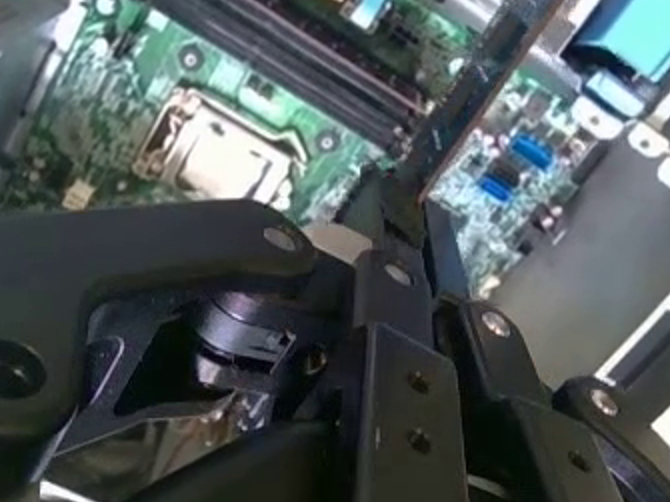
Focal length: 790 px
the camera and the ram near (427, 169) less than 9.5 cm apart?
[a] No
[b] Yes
[a]
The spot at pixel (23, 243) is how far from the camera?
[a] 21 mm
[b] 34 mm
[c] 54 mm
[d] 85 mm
[d]
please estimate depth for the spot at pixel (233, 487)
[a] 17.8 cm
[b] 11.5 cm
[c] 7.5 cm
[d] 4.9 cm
[c]
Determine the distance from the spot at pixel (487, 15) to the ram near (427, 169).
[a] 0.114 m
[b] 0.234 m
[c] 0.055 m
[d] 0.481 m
[b]
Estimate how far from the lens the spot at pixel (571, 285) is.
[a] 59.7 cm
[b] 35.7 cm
[b]
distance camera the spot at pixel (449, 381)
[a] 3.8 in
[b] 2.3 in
[a]
